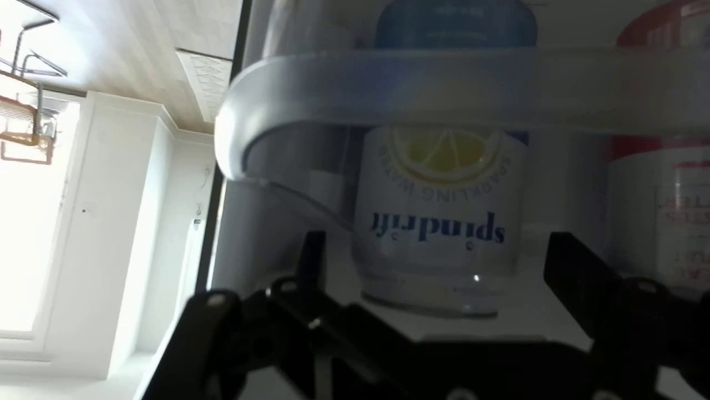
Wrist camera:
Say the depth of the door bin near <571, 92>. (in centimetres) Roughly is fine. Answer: About 10 centimetres.
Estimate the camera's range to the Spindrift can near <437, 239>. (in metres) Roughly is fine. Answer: About 0.14 metres.
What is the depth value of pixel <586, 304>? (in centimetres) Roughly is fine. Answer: About 13 centimetres.
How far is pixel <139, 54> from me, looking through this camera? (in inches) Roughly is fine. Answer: About 126 inches.
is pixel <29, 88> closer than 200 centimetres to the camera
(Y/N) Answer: N.
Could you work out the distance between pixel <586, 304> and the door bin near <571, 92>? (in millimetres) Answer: About 72 millimetres.
